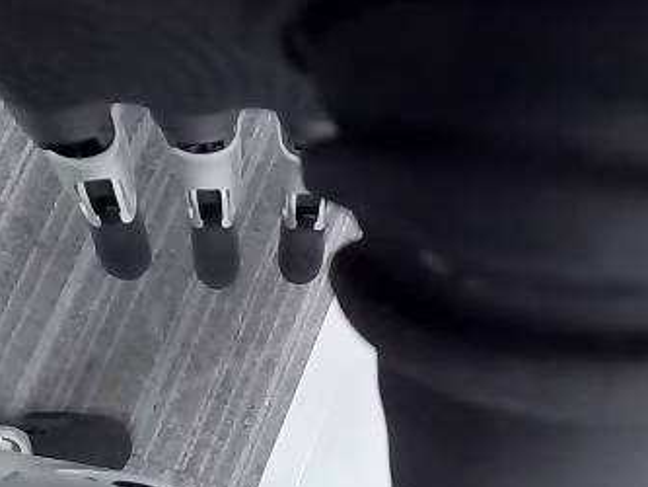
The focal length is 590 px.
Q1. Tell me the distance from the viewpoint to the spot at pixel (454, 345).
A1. The spot at pixel (454, 345) sits about 6.2 cm away.

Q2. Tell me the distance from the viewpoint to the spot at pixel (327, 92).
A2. The spot at pixel (327, 92) sits about 6.4 cm away.

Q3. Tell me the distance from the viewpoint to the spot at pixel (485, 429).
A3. The spot at pixel (485, 429) sits about 6.3 cm away.

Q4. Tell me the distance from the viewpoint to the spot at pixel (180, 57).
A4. The spot at pixel (180, 57) sits about 8.2 cm away.

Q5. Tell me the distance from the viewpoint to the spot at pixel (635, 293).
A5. The spot at pixel (635, 293) sits about 4.9 cm away.

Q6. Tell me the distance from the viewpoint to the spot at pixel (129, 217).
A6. The spot at pixel (129, 217) sits about 17.1 cm away.

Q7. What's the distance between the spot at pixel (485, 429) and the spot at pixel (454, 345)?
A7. Approximately 1.1 cm.

